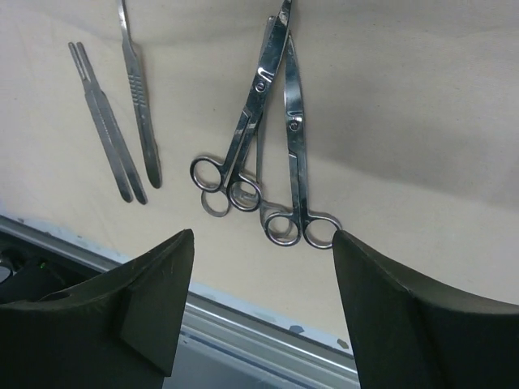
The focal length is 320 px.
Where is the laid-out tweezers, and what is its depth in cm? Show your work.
Pixel: (117, 154)
Edge pixels: (75, 44), (131, 190)
Apparent span = sqrt((131 - 75)^2 + (190 - 44)^2) = 156 px
Real span ≈ 11.2 cm
Depth = focal length * real span / apparent span = 320 * 11.2 / 156 = 23.0 cm
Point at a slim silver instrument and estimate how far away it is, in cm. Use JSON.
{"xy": [135, 77], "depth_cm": 19.8}
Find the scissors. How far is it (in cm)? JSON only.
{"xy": [231, 173], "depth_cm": 21.4}
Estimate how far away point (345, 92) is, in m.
0.161
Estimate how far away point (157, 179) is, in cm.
24.5
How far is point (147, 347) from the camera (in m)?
0.092
